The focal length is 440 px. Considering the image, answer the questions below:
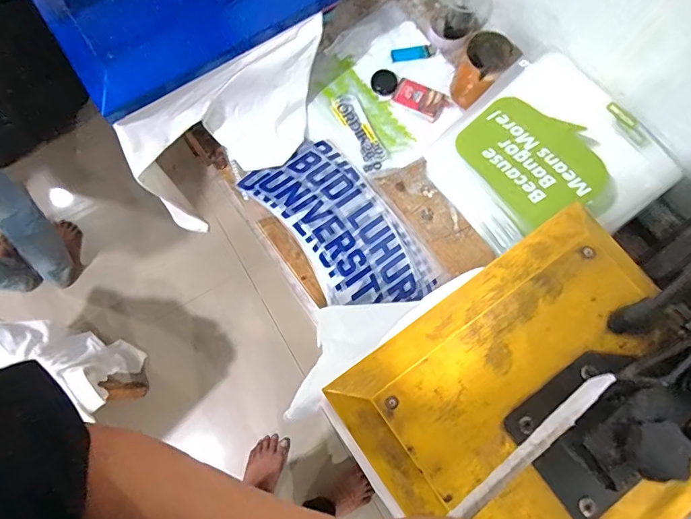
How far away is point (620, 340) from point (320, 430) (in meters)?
1.010

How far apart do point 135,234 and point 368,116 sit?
1077 mm

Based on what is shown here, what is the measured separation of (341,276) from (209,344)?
880 mm

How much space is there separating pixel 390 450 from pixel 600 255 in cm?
31.5

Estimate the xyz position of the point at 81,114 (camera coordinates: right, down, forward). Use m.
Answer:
(-0.996, -0.547, 1.645)

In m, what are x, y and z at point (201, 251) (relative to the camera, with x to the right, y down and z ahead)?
(-0.465, -0.025, 1.412)

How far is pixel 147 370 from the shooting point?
1.374 metres

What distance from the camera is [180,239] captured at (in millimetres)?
1430

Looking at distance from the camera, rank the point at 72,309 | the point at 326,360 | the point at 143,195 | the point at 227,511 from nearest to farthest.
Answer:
the point at 227,511, the point at 326,360, the point at 72,309, the point at 143,195

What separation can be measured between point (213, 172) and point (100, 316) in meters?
0.581

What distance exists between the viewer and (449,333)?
0.474 meters

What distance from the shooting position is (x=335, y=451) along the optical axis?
4.204ft

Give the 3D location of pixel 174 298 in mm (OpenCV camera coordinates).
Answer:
(-557, 128, 1419)

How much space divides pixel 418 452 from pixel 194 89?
56.4 cm

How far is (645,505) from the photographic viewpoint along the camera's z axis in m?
0.422

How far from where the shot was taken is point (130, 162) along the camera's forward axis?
0.650 meters

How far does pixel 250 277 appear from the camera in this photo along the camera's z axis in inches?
55.90

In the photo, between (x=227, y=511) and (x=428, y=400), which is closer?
(x=227, y=511)

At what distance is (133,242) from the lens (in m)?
1.449

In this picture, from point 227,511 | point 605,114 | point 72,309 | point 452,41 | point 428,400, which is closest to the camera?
point 227,511

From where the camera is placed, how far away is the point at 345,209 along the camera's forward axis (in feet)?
2.336

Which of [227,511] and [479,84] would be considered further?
[479,84]
